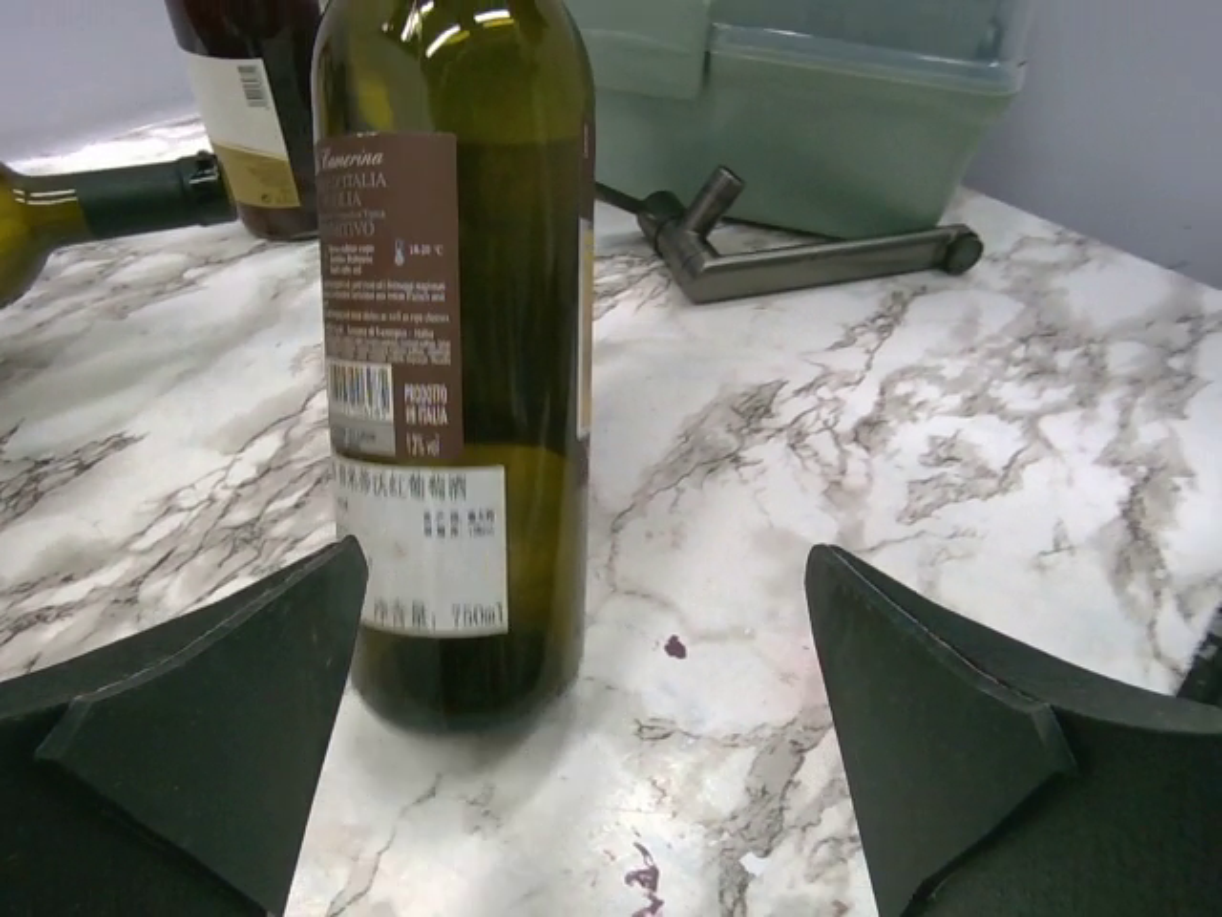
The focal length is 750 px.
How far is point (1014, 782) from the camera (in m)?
0.072
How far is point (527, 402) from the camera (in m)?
0.196
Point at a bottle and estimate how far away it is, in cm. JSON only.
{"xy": [451, 104], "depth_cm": 17.2}
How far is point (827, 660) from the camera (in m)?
0.137
